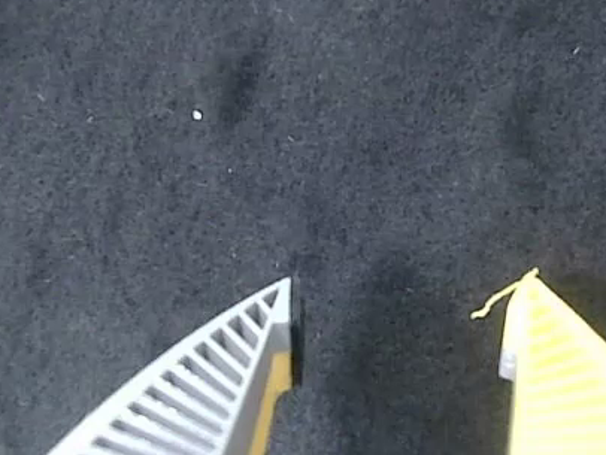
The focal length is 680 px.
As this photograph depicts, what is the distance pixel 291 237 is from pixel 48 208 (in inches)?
2.40

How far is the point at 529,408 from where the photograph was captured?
9.6 centimetres

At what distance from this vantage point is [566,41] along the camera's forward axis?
0.448 feet

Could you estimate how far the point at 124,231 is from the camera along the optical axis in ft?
0.524

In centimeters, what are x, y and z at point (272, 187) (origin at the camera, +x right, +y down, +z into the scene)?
(-0.7, -0.9, 15.1)

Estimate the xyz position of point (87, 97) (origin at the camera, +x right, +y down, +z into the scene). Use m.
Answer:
(-0.052, -0.031, 0.165)

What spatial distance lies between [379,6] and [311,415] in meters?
0.090

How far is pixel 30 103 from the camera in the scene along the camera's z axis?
0.555ft

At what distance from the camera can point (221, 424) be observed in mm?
96

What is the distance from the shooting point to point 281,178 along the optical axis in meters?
0.151

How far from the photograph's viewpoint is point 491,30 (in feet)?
0.462

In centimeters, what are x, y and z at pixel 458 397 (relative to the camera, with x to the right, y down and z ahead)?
(3.1, 3.4, 13.7)

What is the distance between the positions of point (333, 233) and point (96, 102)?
6.7 centimetres

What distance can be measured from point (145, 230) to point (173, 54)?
4.2cm

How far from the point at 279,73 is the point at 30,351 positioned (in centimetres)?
8.7

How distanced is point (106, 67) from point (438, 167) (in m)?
0.083

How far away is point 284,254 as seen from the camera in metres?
0.149

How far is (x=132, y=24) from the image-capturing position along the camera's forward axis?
0.164 metres
